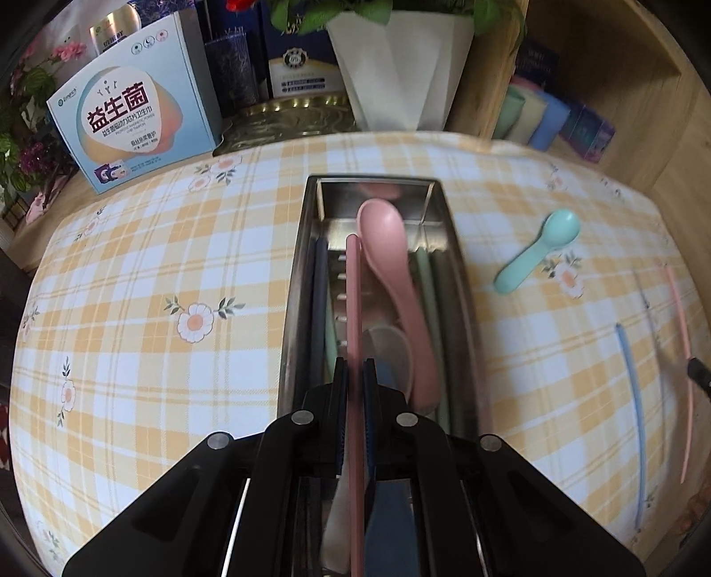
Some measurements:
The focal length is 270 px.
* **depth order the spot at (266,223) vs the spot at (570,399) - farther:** spot at (266,223)
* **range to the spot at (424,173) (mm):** 245
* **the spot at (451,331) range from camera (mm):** 146
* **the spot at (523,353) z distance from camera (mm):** 160
